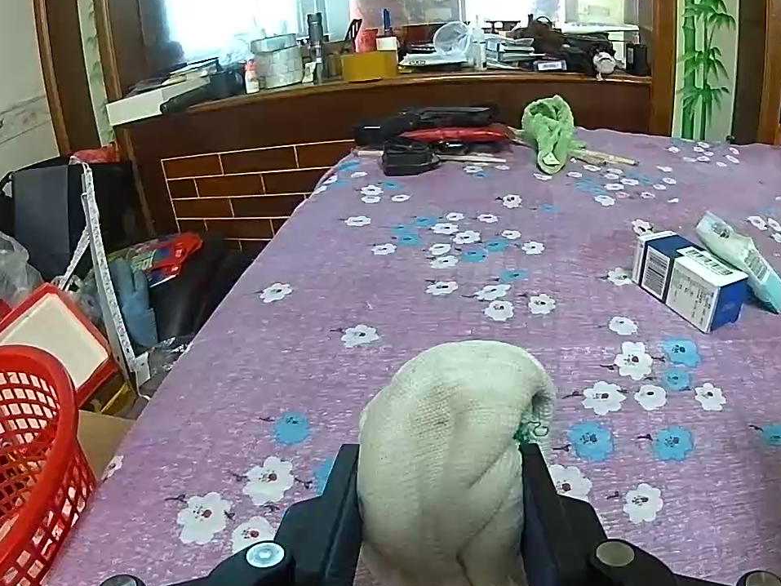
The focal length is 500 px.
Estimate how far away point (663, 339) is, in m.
0.280
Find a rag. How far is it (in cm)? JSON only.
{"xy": [441, 490], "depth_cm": 9.3}
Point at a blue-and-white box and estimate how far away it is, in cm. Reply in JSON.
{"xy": [681, 273], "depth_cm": 29.6}
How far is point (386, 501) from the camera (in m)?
0.095
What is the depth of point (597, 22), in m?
0.890
